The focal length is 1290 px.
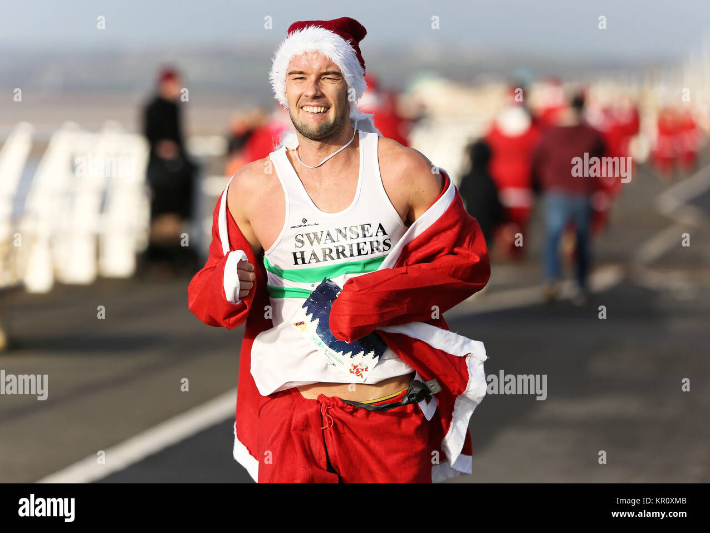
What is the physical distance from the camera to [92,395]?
8942 mm

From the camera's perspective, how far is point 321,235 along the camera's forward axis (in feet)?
13.5

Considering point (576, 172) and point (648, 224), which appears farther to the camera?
point (648, 224)

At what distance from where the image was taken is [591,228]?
14185 mm

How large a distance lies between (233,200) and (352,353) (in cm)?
63

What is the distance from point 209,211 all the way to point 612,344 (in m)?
12.0

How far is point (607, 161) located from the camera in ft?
44.5

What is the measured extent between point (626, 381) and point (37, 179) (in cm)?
862

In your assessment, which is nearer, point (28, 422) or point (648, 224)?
point (28, 422)

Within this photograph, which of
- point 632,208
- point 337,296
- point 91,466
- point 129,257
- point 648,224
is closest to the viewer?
point 337,296

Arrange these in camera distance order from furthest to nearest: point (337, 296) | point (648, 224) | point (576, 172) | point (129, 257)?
point (648, 224) > point (129, 257) > point (576, 172) > point (337, 296)

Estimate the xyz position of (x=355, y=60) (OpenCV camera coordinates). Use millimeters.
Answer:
(2, -661, 4152)

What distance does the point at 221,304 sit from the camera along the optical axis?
405cm

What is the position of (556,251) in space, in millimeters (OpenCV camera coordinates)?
(2056, -157, 13231)

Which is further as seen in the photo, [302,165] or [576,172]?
[576,172]

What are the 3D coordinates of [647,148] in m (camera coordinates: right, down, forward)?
(13.13, -5.28, 57.96)

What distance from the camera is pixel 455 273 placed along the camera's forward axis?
4.16 metres

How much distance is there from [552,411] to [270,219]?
4761mm

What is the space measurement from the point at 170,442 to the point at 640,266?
10.1 meters

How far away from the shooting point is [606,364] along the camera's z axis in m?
9.99

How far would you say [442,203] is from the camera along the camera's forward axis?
4184mm

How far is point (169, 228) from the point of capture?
49.9 ft

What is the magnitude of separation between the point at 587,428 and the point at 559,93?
56.4 feet
